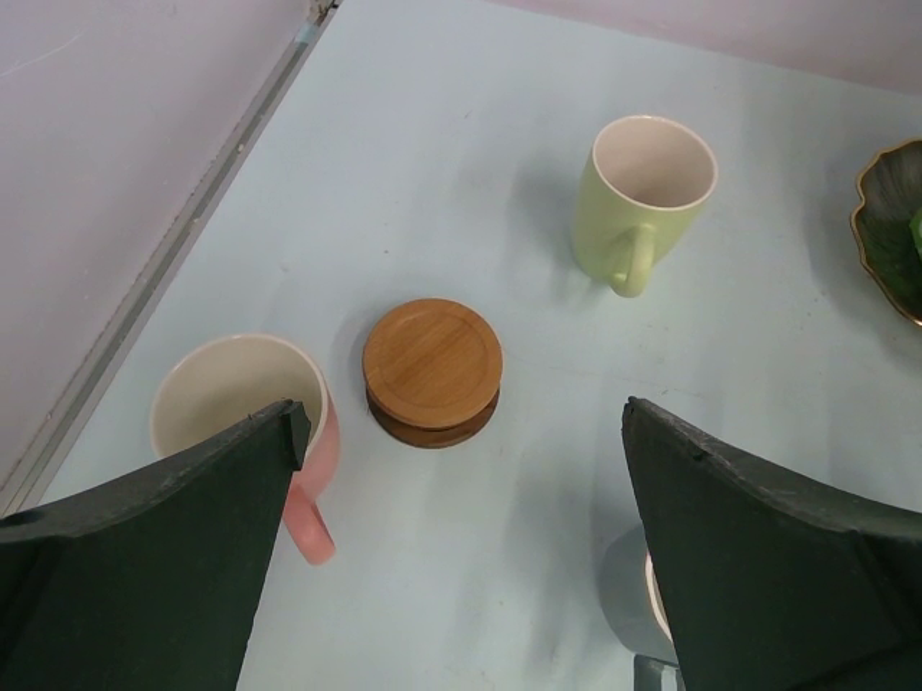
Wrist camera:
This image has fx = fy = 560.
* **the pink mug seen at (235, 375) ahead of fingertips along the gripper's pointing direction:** 98 mm
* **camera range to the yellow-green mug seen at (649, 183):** 400 mm
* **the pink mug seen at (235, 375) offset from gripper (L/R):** 120 mm to the left
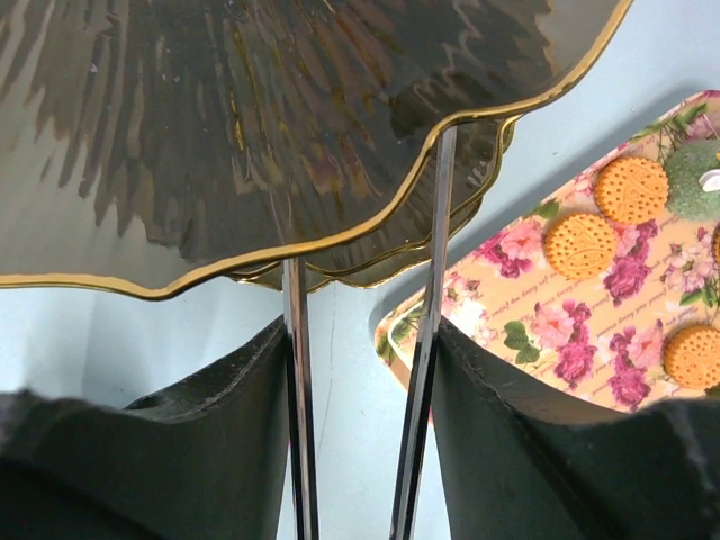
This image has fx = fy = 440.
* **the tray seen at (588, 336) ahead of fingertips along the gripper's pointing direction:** 86 mm
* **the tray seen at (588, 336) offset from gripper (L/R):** 167 mm to the right
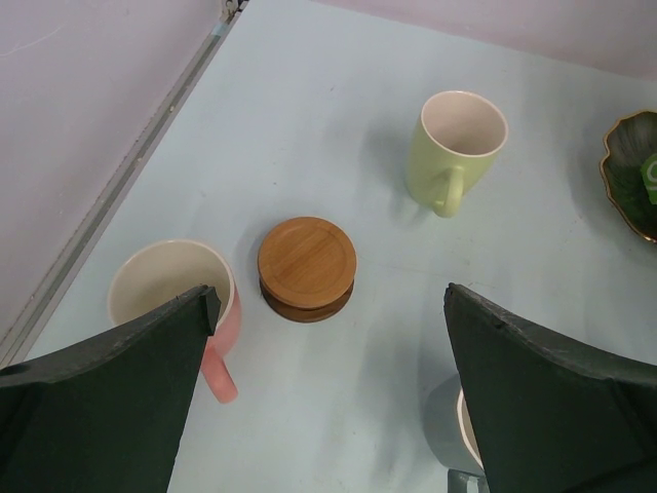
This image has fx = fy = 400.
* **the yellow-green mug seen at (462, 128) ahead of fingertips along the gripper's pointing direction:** 270 mm
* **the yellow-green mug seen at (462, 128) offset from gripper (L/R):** 135 mm to the right
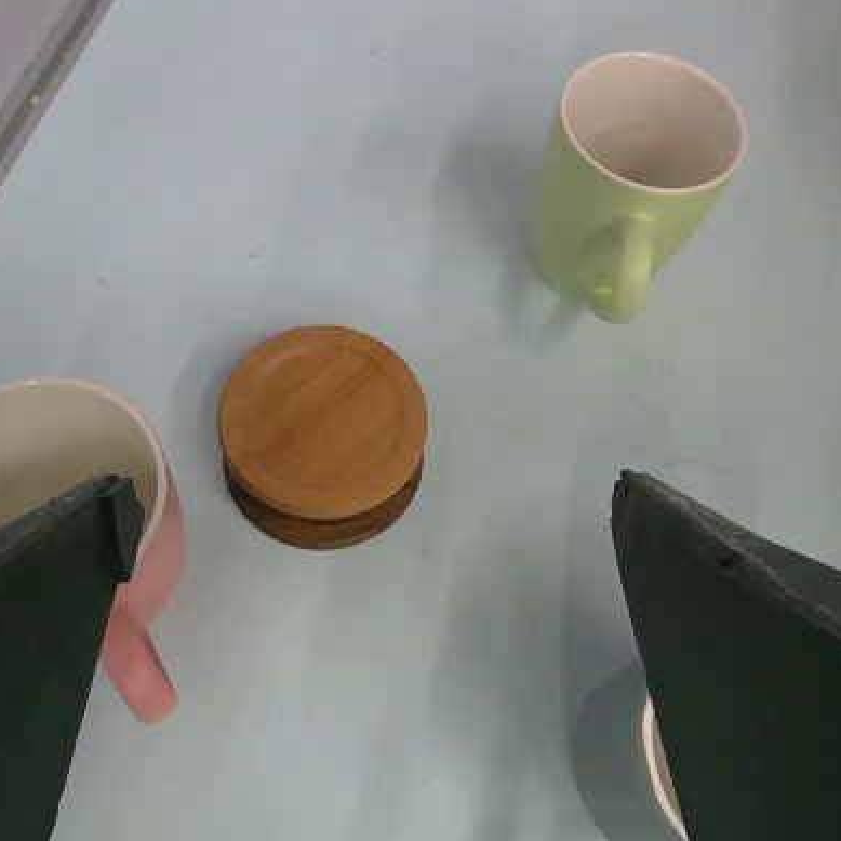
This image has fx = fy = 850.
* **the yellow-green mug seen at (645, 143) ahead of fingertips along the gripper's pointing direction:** 267 mm
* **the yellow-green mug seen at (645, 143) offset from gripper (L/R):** 130 mm to the right
